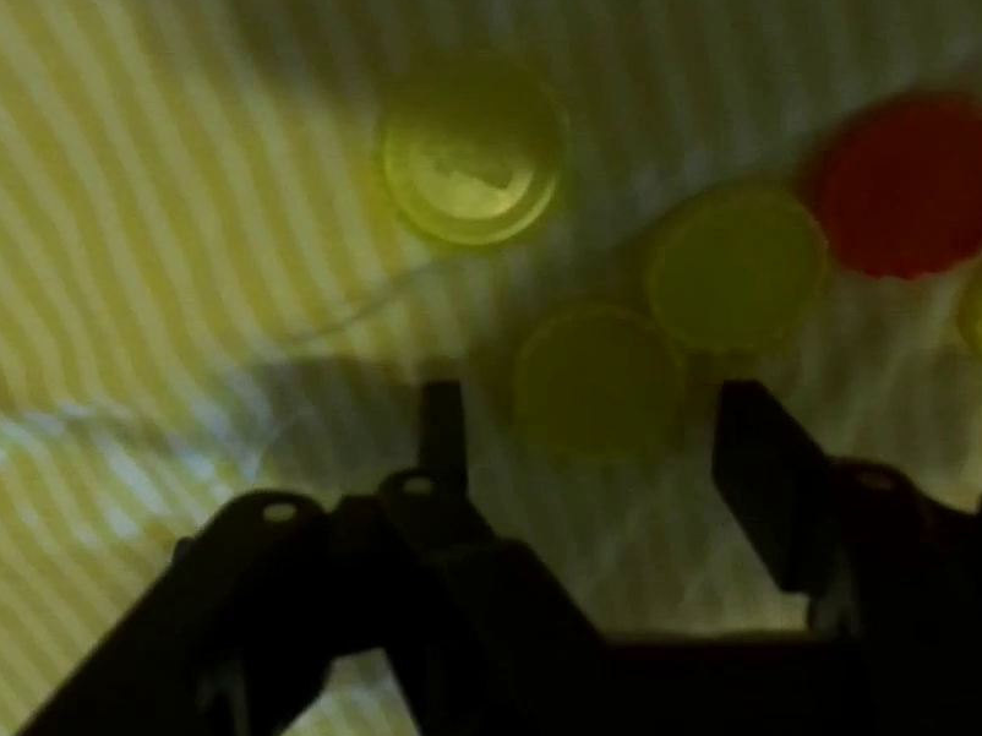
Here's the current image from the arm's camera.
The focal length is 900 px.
How much distance separates the camera from the yellow circle at 737,266 (inches)?

6.0 in

Can I get the width of the yellow circle at 737,266 (inches)?

1.2 in

Looking at this photo, what's the depth of the red disc at 922,165 (inches)?

5.7 in

